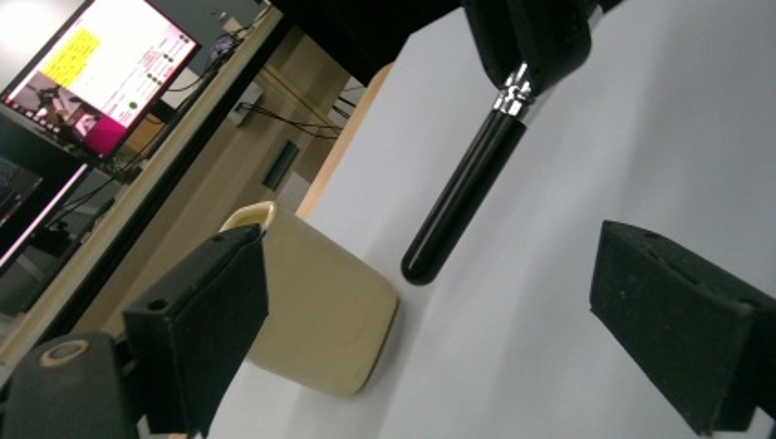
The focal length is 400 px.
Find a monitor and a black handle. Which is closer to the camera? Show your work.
Monitor: pixel (92, 81), depth ≈ 143.7 cm
Black handle: pixel (502, 130), depth ≈ 15.5 cm
Comparison: 15.5 < 143.7
Answer: black handle
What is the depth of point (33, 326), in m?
1.047
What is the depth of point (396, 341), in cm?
25.5
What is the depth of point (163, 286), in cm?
6.9
